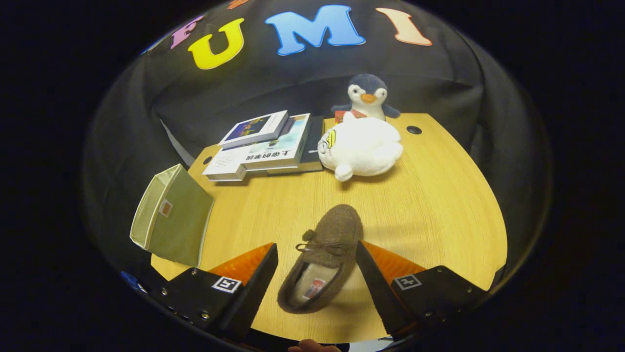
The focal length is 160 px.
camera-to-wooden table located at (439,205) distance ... 277 mm.
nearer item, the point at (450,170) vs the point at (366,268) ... The point at (366,268).
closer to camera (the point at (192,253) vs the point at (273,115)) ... The point at (192,253).
